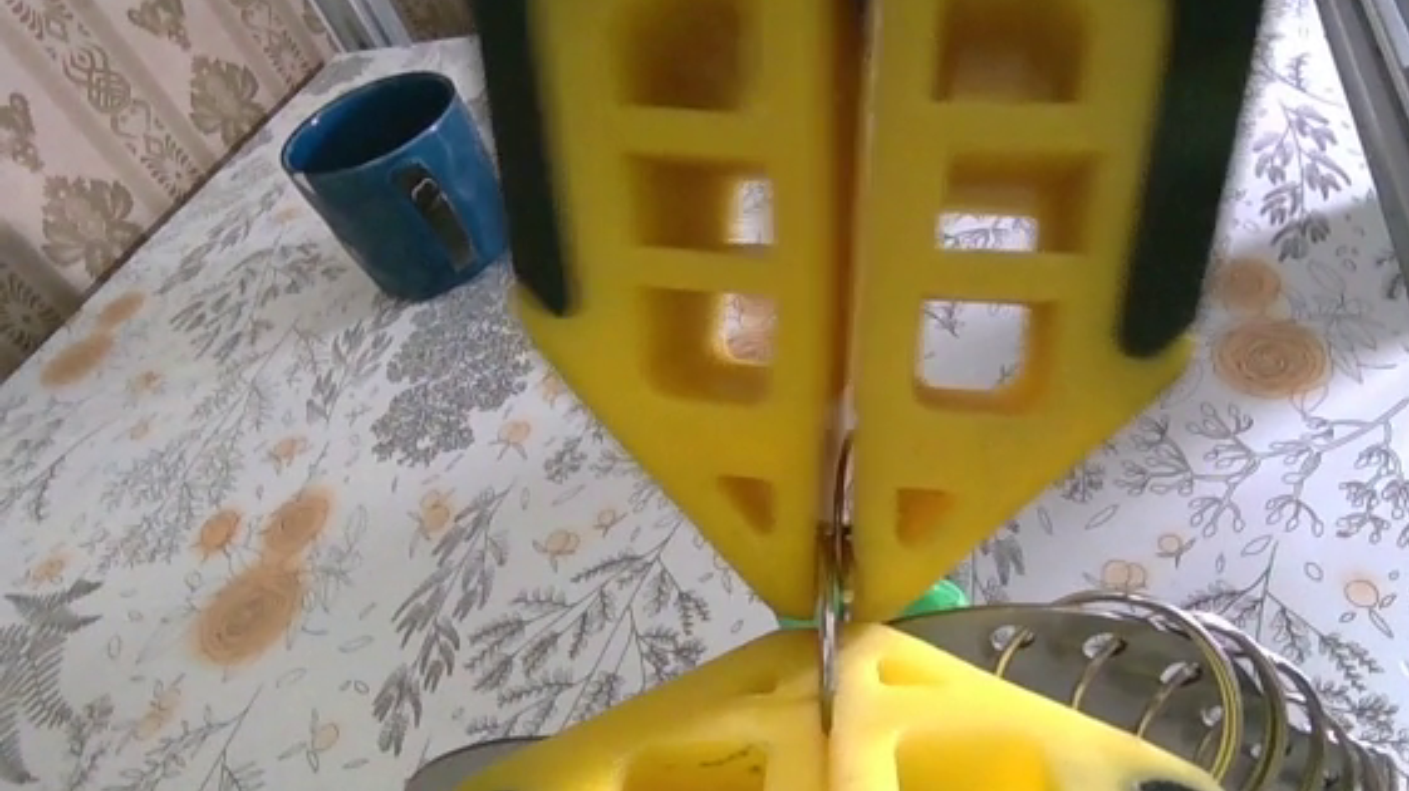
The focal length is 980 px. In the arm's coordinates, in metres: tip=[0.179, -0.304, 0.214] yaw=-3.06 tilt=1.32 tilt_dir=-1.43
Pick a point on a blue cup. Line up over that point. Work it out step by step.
Blue cup: pixel (388, 161)
Spot straight below the gripper: (831, 678)
Error right in the image ≈ -0.225 m
Error up in the image ≈ 0.335 m
Image right, in the arm's axes = (cos(yaw), sin(yaw)) = (cos(-3.06), sin(-3.06)) = (-0.997, -0.082)
Image up, in the arm's axes = (-sin(yaw), cos(yaw)) = (0.082, -0.997)
Move = error right * image right + error up * image up = -0.225 * (-0.997, -0.082) + 0.335 * (0.082, -0.997) = (0.252, -0.316) m
Goal = tip + move = (0.179, -0.304) + (0.252, -0.316) = (0.431, -0.620) m
Length of the move = sqrt(0.252^2 + (-0.316)^2) = 0.404 m
Lined up before the move (within 0.02 m)? 0.404 >= 0.02, so no
